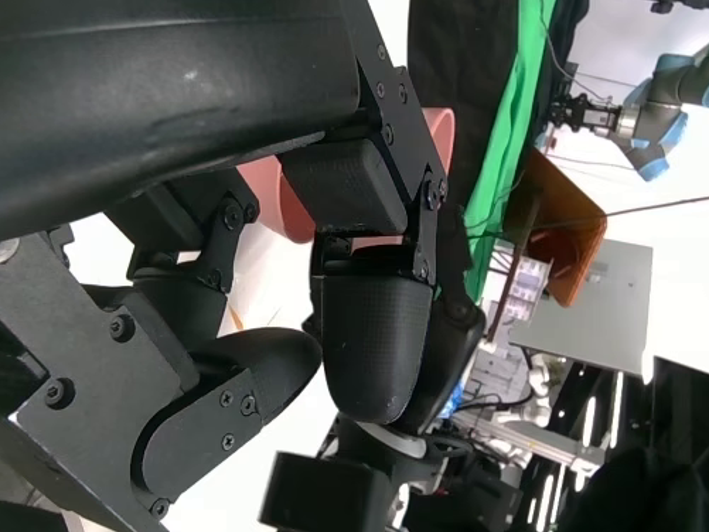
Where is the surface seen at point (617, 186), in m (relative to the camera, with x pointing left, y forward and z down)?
(-1.031, 2.159, -0.314)

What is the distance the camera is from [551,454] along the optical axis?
2.941 metres

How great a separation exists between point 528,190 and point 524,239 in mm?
226

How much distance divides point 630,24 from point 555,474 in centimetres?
331.2

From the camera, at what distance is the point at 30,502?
1.287 meters

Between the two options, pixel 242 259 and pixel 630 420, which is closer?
pixel 242 259

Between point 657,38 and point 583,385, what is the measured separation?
4093mm

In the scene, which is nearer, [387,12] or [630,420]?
[387,12]

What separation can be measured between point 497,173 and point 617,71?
131.7 cm

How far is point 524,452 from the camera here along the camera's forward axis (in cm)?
316.9

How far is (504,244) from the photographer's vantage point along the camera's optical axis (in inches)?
51.38

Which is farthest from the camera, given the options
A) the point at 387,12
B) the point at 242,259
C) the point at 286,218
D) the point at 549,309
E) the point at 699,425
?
the point at 699,425

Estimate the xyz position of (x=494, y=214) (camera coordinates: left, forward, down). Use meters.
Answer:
(-0.294, 1.169, -0.109)

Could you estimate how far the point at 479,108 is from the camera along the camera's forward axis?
903 millimetres

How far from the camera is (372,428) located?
311mm

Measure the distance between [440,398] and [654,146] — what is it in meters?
1.383

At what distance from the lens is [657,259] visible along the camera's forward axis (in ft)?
7.490

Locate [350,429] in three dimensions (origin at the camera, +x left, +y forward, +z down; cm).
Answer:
(0.2, 31.8, 9.2)

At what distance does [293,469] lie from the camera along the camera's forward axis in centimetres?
24.0

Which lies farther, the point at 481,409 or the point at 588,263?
the point at 481,409

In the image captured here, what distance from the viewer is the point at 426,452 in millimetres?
327

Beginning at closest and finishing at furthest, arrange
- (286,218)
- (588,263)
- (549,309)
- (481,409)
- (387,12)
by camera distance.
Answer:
(286,218) → (387,12) → (588,263) → (549,309) → (481,409)

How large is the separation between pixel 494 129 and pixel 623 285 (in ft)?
3.369
